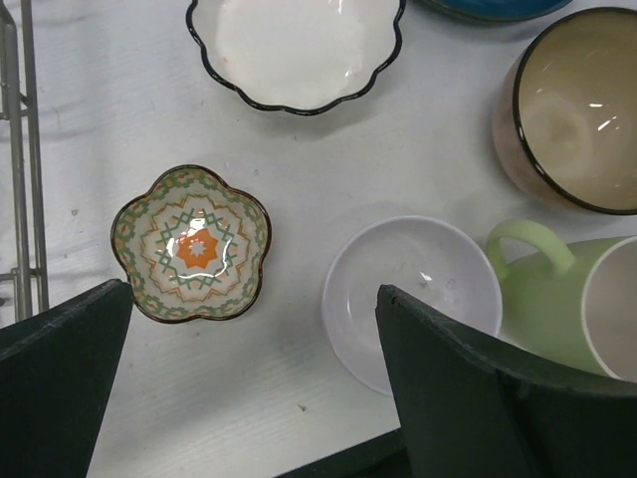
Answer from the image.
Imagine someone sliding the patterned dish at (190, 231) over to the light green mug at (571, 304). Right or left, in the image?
right

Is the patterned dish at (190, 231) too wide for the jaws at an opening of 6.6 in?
no

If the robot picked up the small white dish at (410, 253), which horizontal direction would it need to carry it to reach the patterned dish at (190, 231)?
left

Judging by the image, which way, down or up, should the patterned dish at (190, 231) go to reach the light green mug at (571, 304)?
down

